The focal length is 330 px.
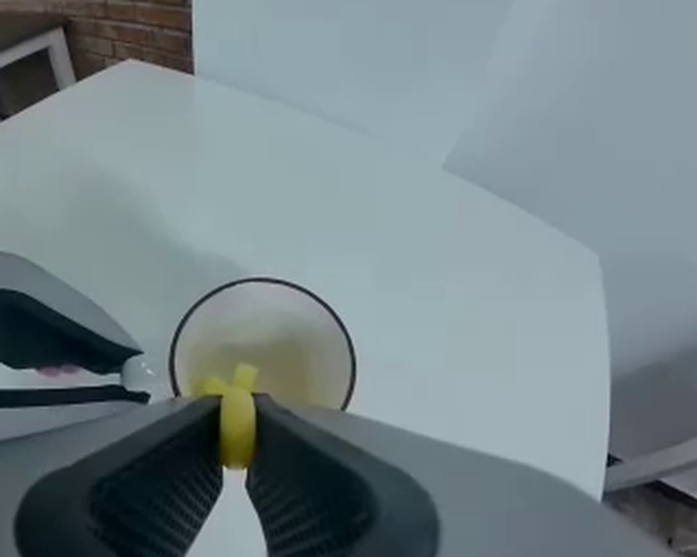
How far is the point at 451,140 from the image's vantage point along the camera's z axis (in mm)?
384

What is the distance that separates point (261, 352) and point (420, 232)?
0.743 ft

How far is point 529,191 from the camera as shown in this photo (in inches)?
15.87

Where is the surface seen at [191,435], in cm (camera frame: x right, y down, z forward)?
(-4.1, 4.6, 8.2)

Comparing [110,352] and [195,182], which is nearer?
[110,352]

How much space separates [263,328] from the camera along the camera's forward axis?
0.157 metres

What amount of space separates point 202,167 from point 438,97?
275 mm

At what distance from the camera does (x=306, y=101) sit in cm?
40.5

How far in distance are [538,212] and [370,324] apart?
0.298 m

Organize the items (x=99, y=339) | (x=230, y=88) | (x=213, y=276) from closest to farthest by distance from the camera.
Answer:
(x=99, y=339)
(x=213, y=276)
(x=230, y=88)

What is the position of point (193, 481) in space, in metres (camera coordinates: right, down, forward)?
(-0.041, 0.062, 0.084)

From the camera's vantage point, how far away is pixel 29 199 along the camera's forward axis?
0.227 m

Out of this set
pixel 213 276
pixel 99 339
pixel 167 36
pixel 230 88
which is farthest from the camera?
pixel 167 36

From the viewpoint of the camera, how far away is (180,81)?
40.0 cm

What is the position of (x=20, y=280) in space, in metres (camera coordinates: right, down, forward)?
(-0.140, 0.006, 0.099)

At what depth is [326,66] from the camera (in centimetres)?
36.2

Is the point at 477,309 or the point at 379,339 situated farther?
the point at 477,309

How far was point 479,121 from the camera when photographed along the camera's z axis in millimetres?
358

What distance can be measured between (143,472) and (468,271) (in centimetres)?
31.3

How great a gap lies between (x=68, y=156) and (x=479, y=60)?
469 mm

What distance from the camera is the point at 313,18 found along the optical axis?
32.1 centimetres

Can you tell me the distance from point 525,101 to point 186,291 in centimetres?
38.7

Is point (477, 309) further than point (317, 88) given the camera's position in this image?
No
